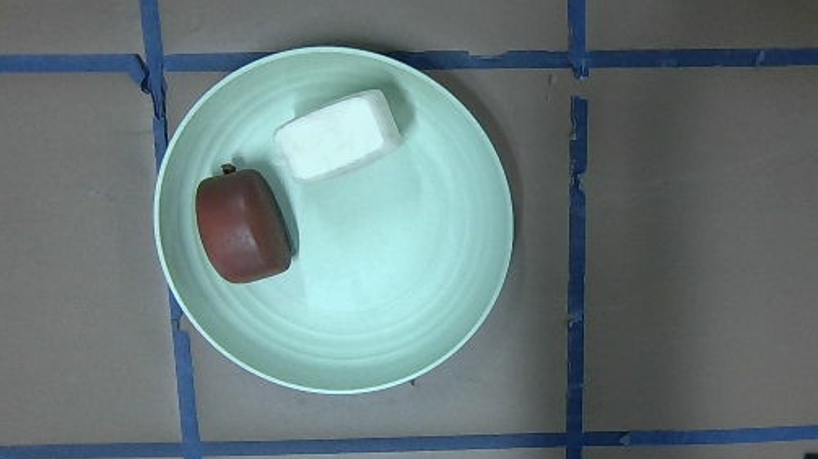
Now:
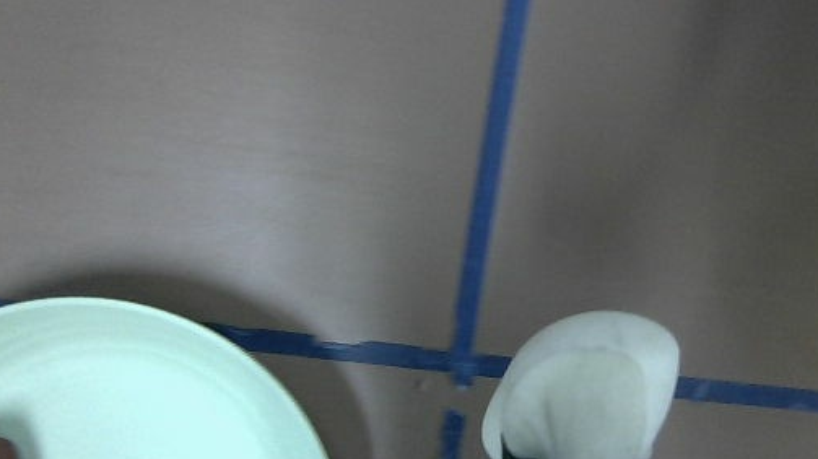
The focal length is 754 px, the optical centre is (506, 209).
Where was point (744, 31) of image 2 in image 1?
out of view
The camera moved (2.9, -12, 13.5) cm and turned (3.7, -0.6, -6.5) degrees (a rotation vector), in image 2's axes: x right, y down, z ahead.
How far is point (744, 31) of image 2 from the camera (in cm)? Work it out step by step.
In image 1: out of view, so can't triangulate
Estimated depth ≈ 28.7 cm
